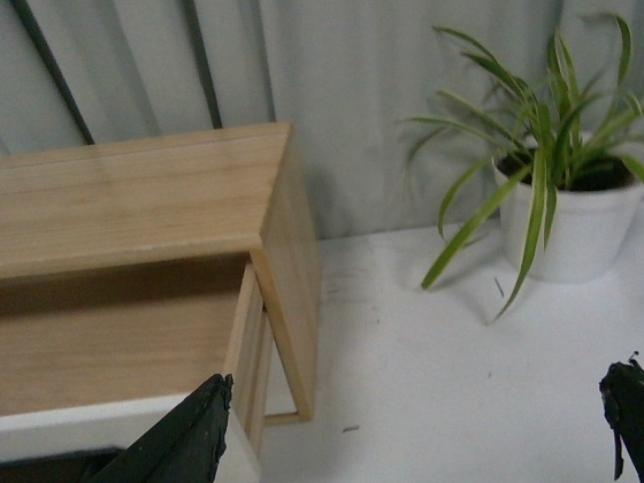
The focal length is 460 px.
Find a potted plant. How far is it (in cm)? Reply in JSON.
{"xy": [560, 171], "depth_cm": 53.6}
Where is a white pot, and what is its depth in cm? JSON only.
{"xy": [591, 223], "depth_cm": 49.6}
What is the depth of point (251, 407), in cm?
27.6
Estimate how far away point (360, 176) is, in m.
0.639
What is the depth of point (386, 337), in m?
0.523
